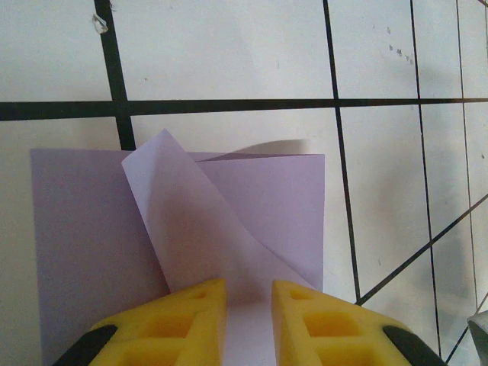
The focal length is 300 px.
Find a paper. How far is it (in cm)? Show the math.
Location: (202, 243)
Edges: (170, 288), (240, 223)
Apparent span = sqrt((240 - 170)^2 + (288 - 223)^2) = 96 px
Physical span: about 2.7 cm
Depth = focal length * physical span / apparent span = 300 * 2.7 / 96 = 8.4 cm
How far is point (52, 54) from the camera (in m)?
0.069
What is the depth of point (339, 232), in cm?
14.2
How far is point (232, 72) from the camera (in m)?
0.102
